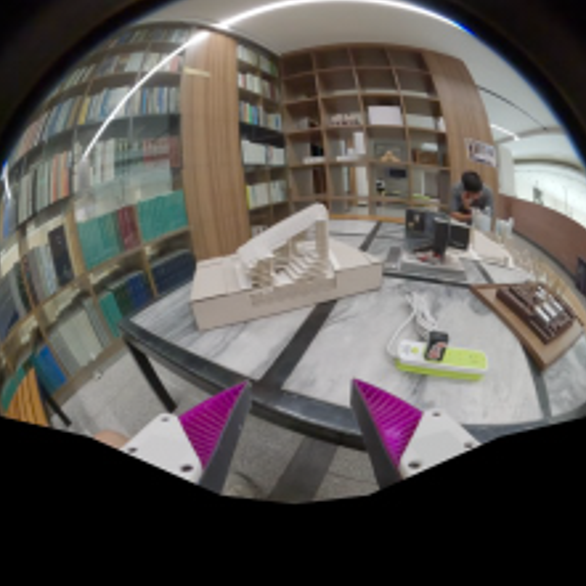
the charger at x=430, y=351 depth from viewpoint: 35 cm.
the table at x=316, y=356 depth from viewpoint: 44 cm.
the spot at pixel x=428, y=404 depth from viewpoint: 30 cm.
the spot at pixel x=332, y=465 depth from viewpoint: 57 cm.
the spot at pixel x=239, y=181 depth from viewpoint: 208 cm.
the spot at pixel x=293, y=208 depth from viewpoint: 320 cm.
